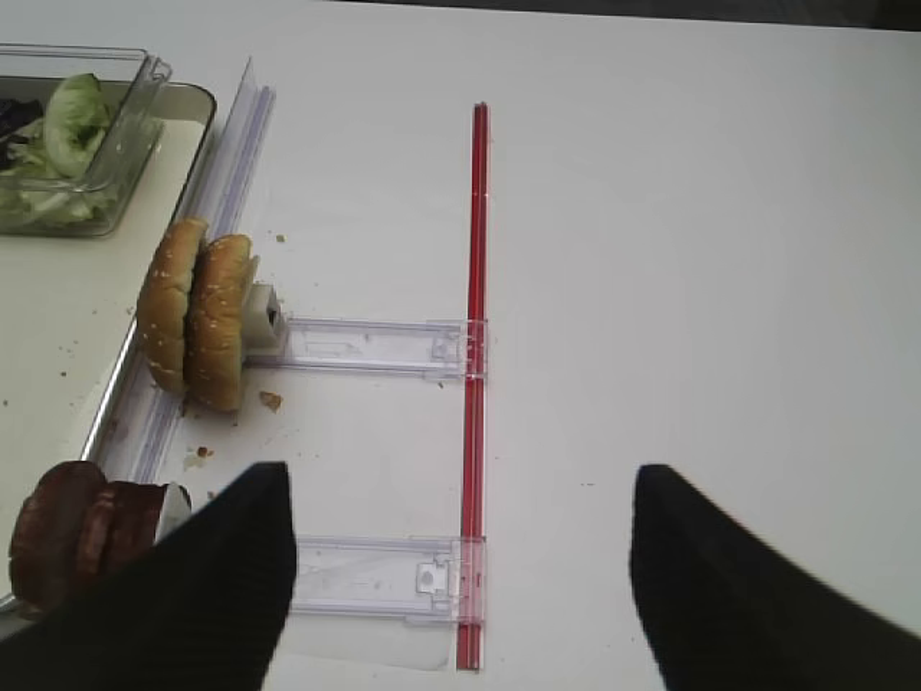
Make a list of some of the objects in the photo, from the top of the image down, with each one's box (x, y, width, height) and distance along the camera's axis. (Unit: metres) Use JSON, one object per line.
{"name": "clear plastic container", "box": [0, 45, 171, 191], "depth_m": 0.430}
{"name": "clear plastic shelf divider", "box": [190, 59, 85, 180], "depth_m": 0.471}
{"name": "green lettuce", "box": [43, 73, 68, 106], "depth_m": 0.454}
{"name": "metal tray", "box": [0, 83, 216, 461], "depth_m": 0.412}
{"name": "red strip", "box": [456, 104, 33, 567], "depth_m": 0.311}
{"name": "brown bread bun", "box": [137, 217, 70, 177], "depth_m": 0.314}
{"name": "brown bread bun", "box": [184, 235, 68, 177], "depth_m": 0.324}
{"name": "clear plastic shelf divider", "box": [246, 318, 239, 62], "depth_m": 0.407}
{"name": "brown bread bun", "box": [9, 462, 97, 150], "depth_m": 0.262}
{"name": "clear plastic shelf divider", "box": [291, 537, 194, 88], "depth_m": 0.329}

